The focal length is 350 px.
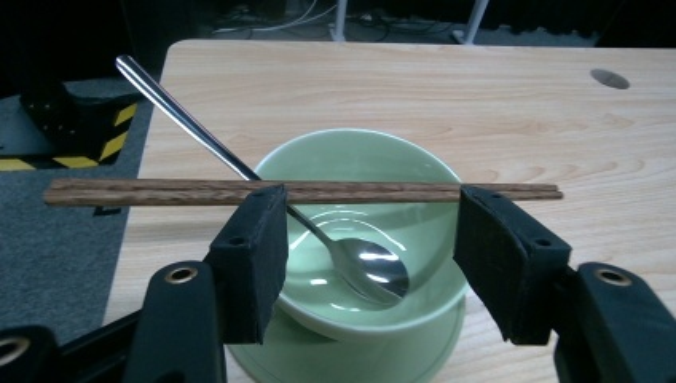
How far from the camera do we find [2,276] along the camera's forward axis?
0.86 m

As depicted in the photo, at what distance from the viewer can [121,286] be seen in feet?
0.79

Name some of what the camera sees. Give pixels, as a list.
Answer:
- metal spoon (362,264)
